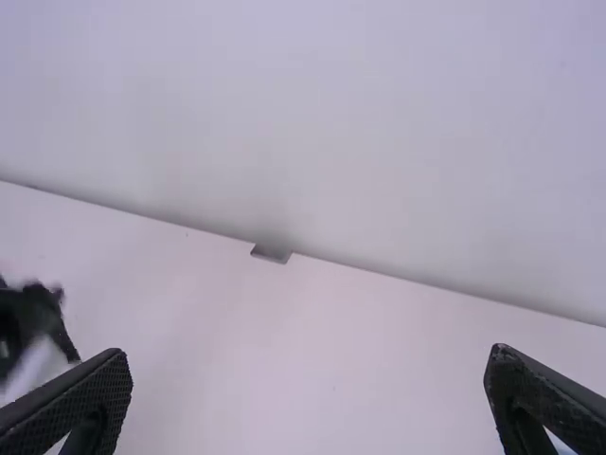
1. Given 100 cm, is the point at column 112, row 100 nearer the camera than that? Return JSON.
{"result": true}
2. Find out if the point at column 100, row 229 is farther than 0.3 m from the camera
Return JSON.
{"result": true}
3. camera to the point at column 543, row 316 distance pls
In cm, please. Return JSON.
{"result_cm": 52.3}
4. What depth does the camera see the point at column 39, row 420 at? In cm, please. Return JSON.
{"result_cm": 6.5}
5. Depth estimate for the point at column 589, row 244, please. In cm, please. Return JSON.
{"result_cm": 47.1}
